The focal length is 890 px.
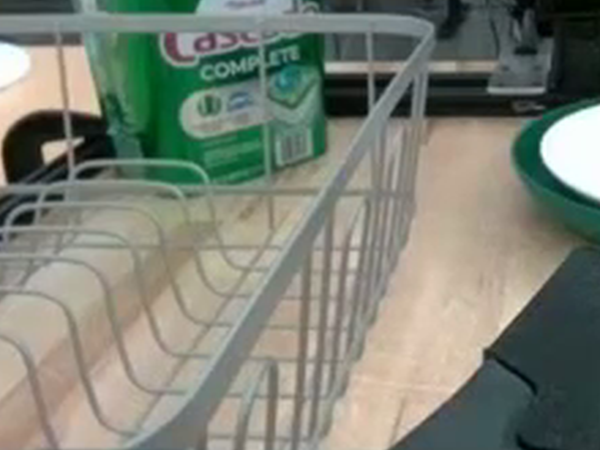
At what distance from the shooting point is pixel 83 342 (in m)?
0.417

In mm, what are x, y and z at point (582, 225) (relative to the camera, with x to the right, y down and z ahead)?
(141, 1, 432)

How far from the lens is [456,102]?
0.638 meters

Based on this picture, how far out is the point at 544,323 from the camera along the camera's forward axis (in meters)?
0.080

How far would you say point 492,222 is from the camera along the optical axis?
18.16 inches

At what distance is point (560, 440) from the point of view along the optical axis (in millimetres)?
60

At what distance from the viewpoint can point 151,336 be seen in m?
0.414

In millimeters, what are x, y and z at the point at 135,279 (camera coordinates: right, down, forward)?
(-73, 24, 454)

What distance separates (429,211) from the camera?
0.481 meters

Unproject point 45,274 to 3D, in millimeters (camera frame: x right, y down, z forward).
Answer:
(-118, 22, 478)

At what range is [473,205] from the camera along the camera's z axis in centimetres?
48.0

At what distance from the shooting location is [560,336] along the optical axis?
0.077m
